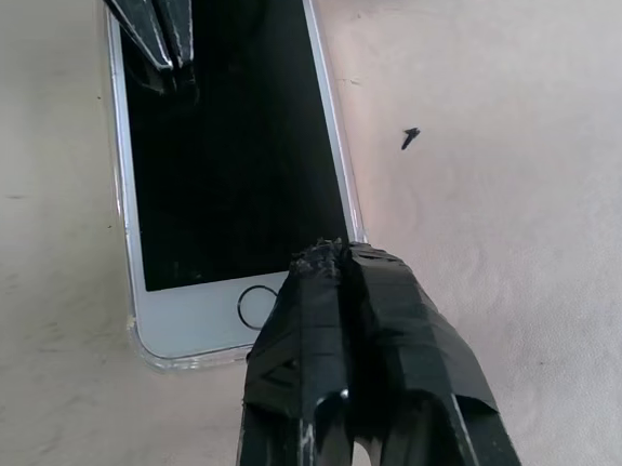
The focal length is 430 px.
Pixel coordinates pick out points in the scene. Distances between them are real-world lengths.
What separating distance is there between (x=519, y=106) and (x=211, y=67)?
8.2 cm

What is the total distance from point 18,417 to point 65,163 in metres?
0.062

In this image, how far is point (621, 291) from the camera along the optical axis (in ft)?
0.351

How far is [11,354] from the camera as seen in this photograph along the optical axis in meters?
0.098

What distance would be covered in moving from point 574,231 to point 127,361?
0.115 metres

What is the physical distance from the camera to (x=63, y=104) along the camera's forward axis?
109 millimetres

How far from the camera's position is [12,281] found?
10.1 cm

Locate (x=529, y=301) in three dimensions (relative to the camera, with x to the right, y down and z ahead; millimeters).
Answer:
(53, 17, 106)

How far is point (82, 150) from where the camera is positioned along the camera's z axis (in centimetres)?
10.7

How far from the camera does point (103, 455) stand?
9.5 cm

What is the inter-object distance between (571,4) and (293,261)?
108 millimetres

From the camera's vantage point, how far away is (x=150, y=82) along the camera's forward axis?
0.339 feet

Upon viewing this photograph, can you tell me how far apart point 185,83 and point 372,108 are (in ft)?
0.159

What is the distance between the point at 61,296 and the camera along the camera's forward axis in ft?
0.331

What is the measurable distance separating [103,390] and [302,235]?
5.9cm

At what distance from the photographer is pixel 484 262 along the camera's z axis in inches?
4.22

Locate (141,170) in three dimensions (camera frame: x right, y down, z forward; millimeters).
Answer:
(-40, -15, 99)

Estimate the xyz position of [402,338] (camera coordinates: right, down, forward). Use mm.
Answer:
(13, 15, 63)
